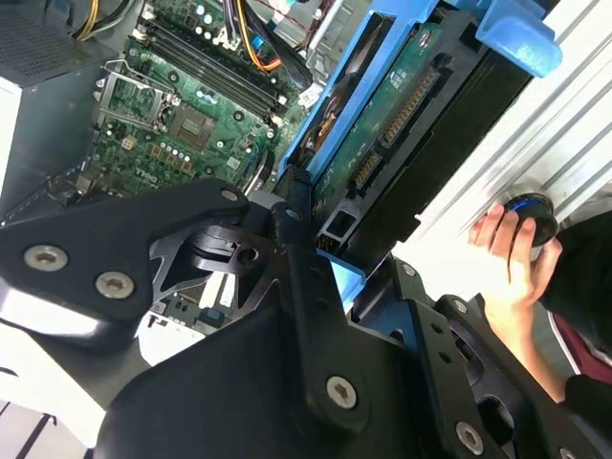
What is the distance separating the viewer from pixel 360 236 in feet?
0.396

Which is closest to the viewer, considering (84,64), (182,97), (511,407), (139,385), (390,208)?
(139,385)

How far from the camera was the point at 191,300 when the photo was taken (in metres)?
0.391

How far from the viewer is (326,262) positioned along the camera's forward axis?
9.7 centimetres

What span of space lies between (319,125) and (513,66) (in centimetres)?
8.9

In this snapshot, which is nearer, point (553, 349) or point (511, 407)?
point (511, 407)

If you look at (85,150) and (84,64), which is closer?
(84,64)

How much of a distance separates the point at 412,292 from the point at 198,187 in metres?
0.071

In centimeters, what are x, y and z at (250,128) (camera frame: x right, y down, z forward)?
(-5.9, -10.7, 41.1)

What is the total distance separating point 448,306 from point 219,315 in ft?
1.027

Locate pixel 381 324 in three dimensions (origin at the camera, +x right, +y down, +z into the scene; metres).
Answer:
(0.023, 0.029, 0.115)

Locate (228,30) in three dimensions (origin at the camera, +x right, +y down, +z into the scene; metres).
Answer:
(-0.065, -0.170, 0.323)

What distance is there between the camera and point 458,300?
0.402 ft

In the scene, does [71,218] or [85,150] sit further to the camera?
[85,150]

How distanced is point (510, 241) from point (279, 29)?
0.334m

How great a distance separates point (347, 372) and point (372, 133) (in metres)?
0.071

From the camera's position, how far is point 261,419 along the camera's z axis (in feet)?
0.200

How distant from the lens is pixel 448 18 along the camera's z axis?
99 millimetres

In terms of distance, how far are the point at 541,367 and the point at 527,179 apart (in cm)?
33.7

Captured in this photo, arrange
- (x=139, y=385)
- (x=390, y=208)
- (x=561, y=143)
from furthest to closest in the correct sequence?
(x=561, y=143) → (x=390, y=208) → (x=139, y=385)

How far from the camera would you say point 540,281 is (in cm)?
45.9

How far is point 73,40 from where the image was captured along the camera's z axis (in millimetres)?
353

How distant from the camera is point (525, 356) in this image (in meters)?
0.573
